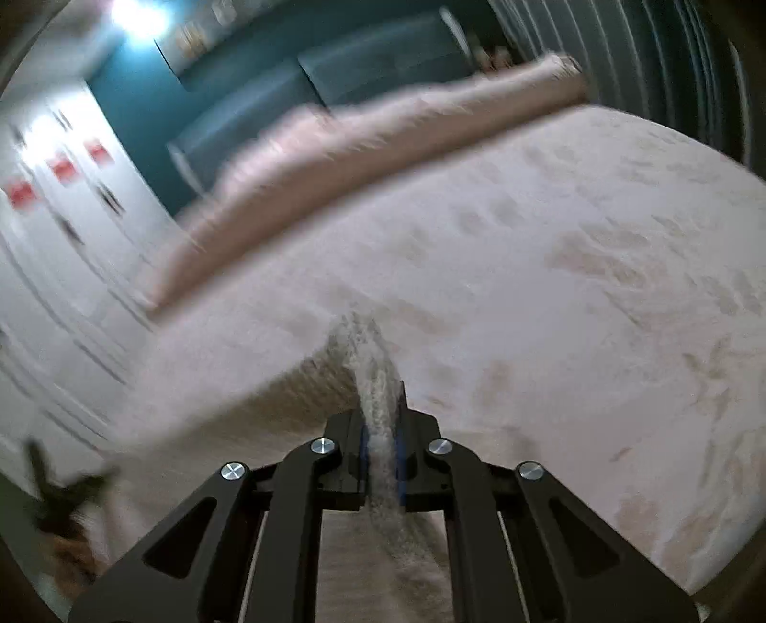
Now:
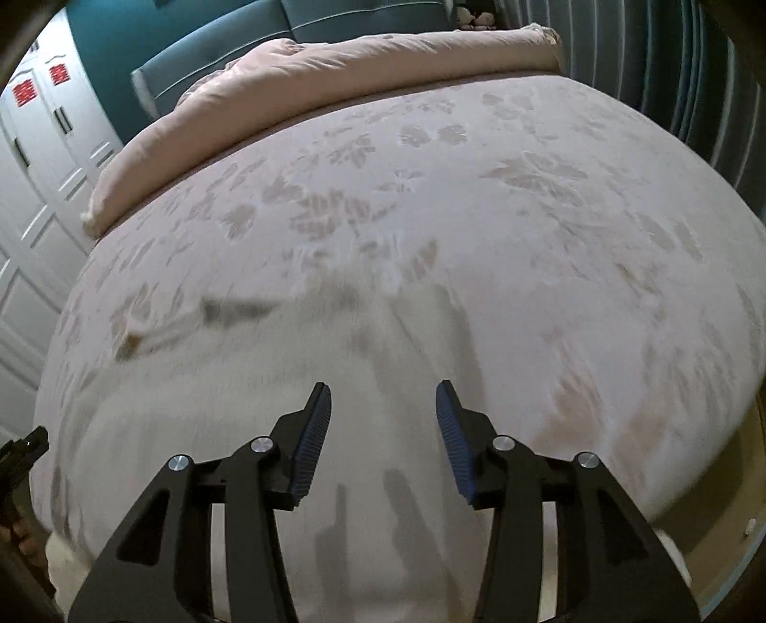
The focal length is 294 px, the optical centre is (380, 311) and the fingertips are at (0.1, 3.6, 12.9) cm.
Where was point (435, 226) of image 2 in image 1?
[507, 340]
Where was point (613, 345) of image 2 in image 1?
[676, 452]
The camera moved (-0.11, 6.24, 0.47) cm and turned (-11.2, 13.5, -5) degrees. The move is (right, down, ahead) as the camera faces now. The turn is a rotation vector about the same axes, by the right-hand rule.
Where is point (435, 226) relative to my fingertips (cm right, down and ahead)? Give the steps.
Same point in image 1: (507, 340)
Lens distortion: too large to triangulate
Depth by eye ≈ 25.7 cm
Right of the camera ≈ 5.0 cm
Down from the camera ≈ -7.7 cm
From the fingertips = (right, down, depth) − fingertips = (5.0, -7.7, 25.7) − (0.1, 3.6, 12.9) = (4.9, -11.3, 12.8) cm
Would the fingertips close on that exact spot? no
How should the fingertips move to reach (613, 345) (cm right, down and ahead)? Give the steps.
Same point in image 1: (676, 452)
Lens distortion: too large to triangulate
Depth by eye ≈ 16.0 cm
Right of the camera ≈ 16.7 cm
Down from the camera ≈ 2.5 cm
From the fingertips = (right, down, depth) − fingertips = (16.7, 2.5, 16.0) − (0.1, 3.6, 12.9) = (16.6, -1.1, 3.1) cm
Would the fingertips close on that exact spot? no
